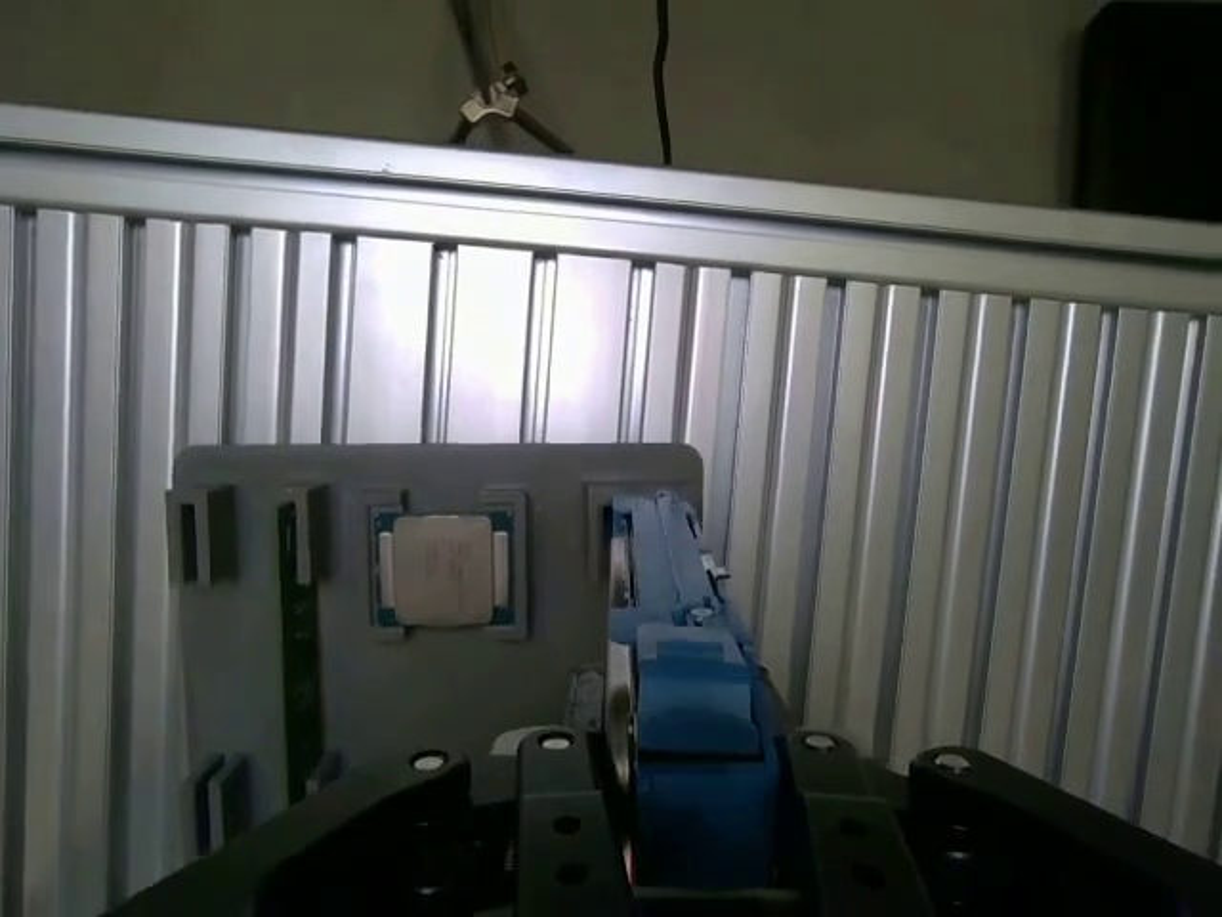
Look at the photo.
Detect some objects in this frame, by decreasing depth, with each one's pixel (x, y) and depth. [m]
gray plastic tray: [380, 694]; 0.298 m
green RAM stick: [300, 667]; 0.283 m

